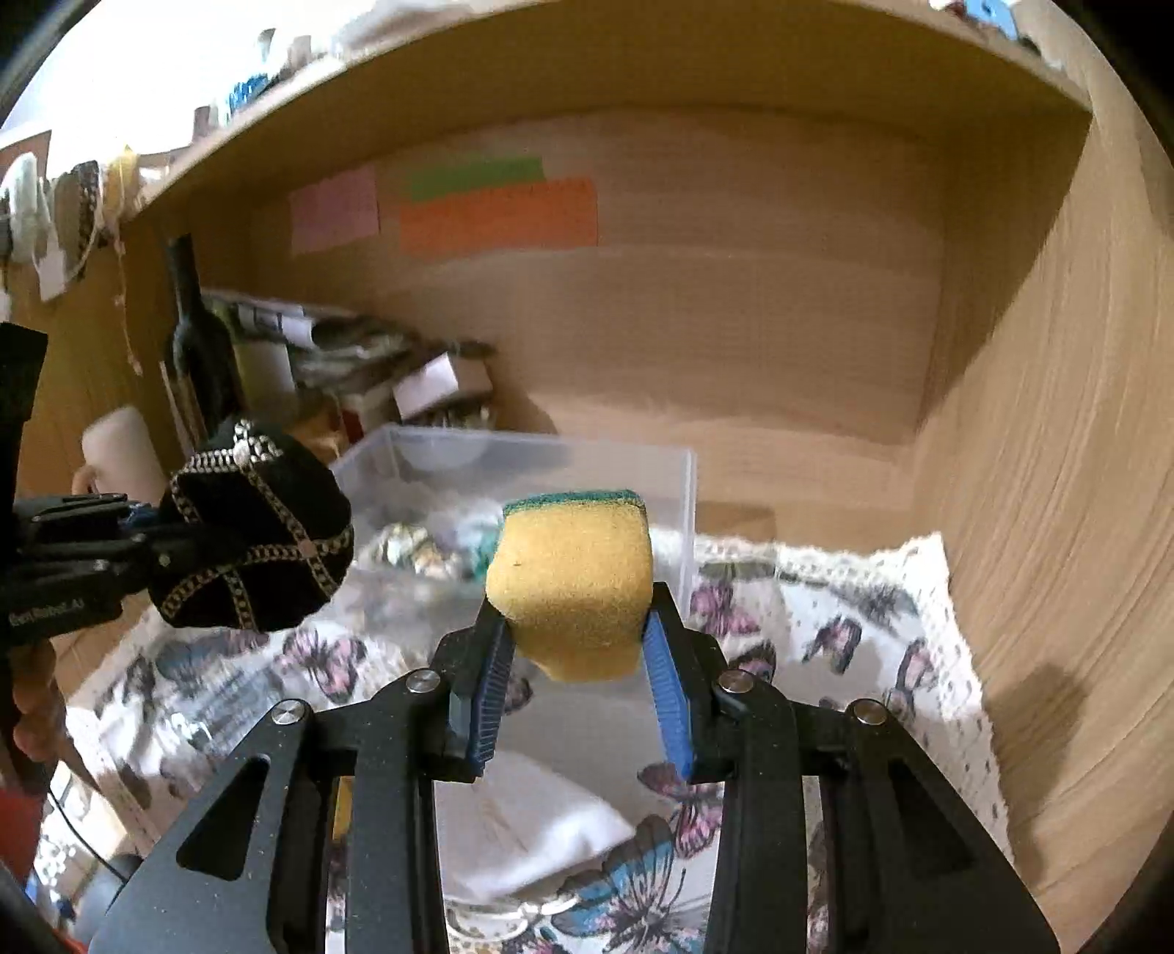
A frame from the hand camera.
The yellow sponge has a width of 0.042 meters.
